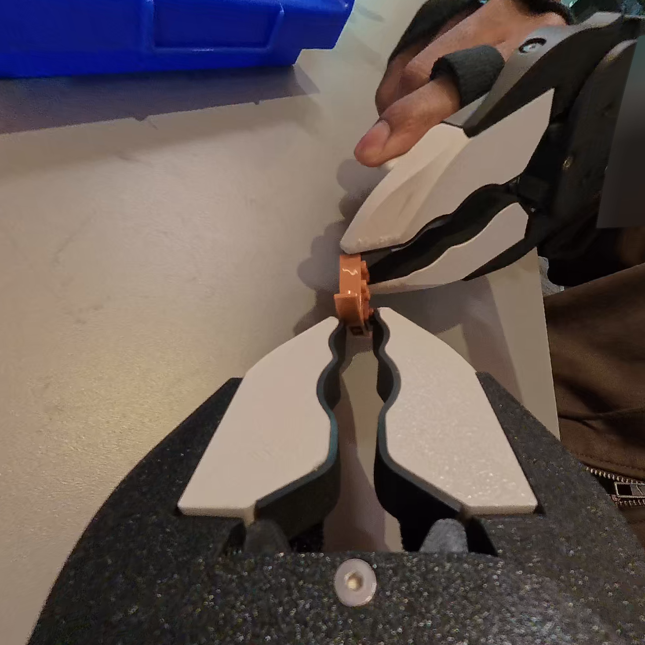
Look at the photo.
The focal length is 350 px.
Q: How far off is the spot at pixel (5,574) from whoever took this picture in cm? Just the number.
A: 10.1
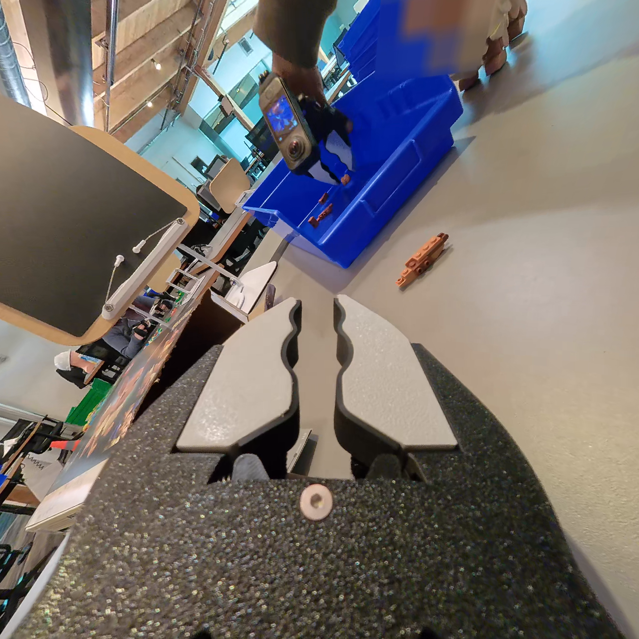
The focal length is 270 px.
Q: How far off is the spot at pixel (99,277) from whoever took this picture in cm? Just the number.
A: 43.0
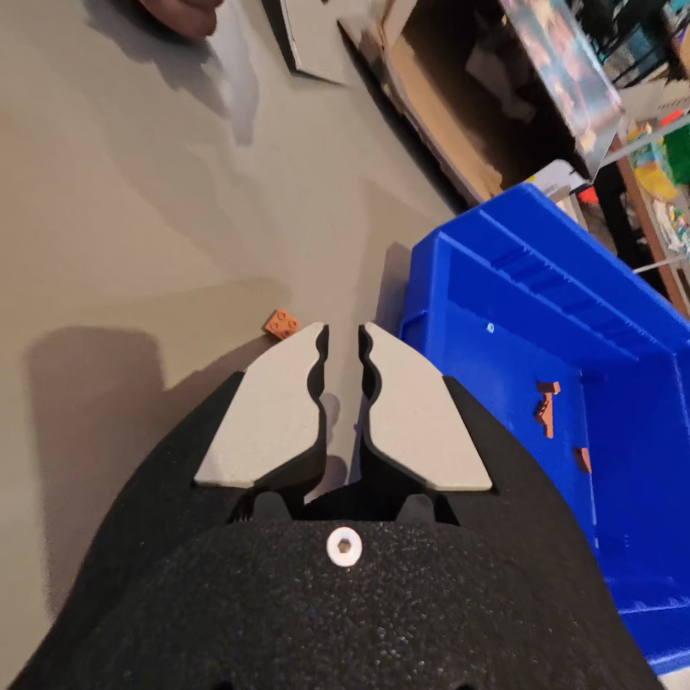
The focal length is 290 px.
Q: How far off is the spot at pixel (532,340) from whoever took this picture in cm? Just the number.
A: 29.9
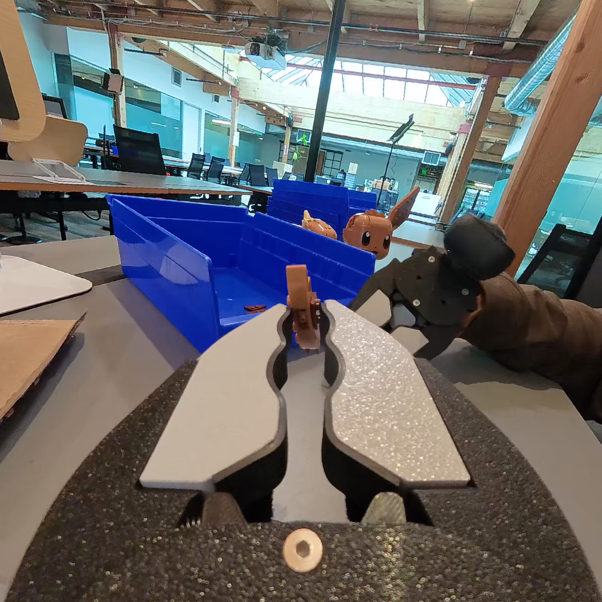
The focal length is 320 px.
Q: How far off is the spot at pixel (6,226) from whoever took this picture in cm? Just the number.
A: 323.6
